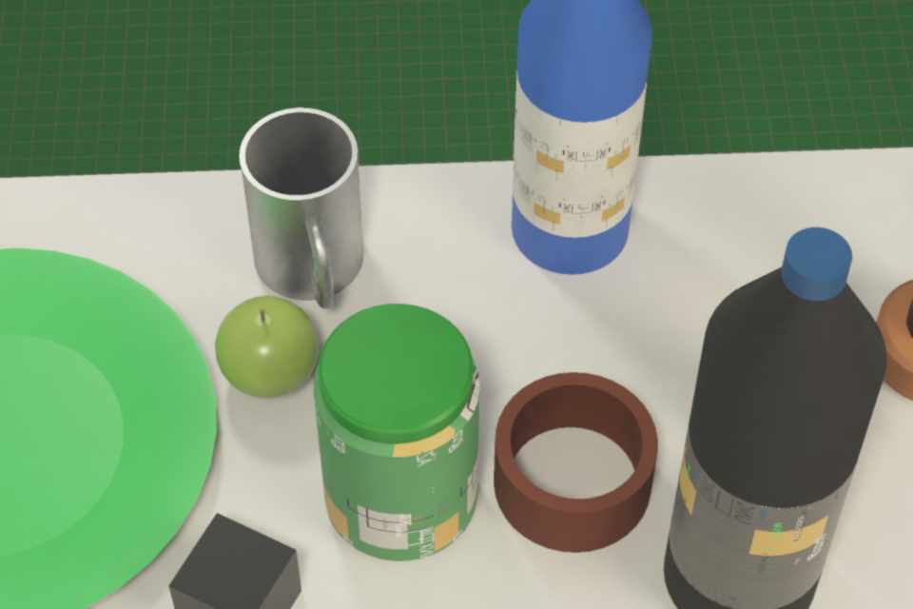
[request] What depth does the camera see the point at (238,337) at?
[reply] 1.21 metres
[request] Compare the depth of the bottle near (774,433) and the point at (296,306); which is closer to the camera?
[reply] the bottle near (774,433)
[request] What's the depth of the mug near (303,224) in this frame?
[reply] 1.22 metres
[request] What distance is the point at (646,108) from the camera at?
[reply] 2.18 metres
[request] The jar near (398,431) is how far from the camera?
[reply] 1.06 metres
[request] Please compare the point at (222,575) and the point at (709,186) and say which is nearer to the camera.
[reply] the point at (222,575)
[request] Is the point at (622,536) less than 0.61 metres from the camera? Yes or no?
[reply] no
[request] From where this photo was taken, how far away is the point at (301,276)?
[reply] 1.26 metres
